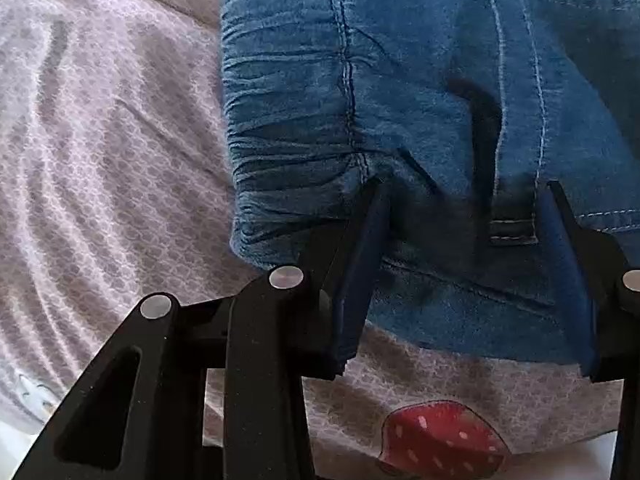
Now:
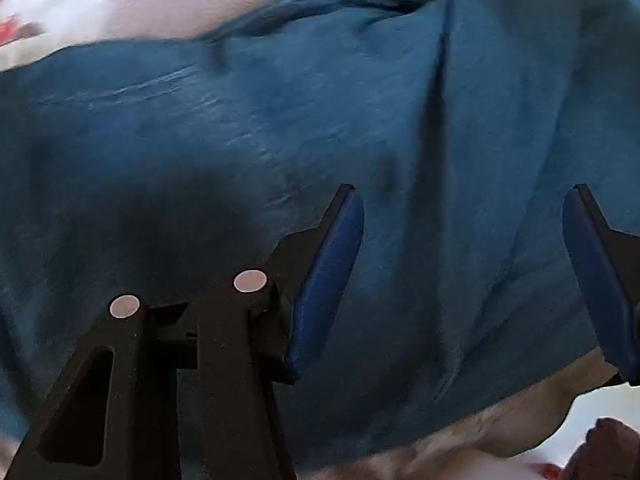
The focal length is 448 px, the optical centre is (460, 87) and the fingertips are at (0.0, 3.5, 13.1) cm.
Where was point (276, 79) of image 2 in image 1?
out of view
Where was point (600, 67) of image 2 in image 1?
out of view
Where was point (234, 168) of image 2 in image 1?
out of view
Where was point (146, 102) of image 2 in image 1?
[613, 12]
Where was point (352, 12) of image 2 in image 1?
out of view
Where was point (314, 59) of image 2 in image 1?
out of view
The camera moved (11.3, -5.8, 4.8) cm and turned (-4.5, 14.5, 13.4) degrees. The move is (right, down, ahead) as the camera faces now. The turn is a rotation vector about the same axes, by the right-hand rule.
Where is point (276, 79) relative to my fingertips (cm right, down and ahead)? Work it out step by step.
In image 1: out of view, so can't triangulate
Estimated depth ≈ 16.1 cm
Right of the camera ≈ -7.0 cm
Down from the camera ≈ -0.3 cm
Offset = (right, down, depth) - fingertips = (-7.0, -0.3, 16.1) - (0.0, 3.5, 13.1) = (-7.0, -3.8, 3.0) cm
Would closing now pinch that exact spot? no
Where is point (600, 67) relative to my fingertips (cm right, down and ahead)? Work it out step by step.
In image 1: out of view, so can't triangulate
Estimated depth ≈ 23.1 cm
Right of the camera ≈ 7.5 cm
Down from the camera ≈ -1.1 cm
Offset = (right, down, depth) - fingertips = (7.5, -1.1, 23.1) - (0.0, 3.5, 13.1) = (7.5, -4.6, 10.0) cm
Would closing now pinch that exact spot? no
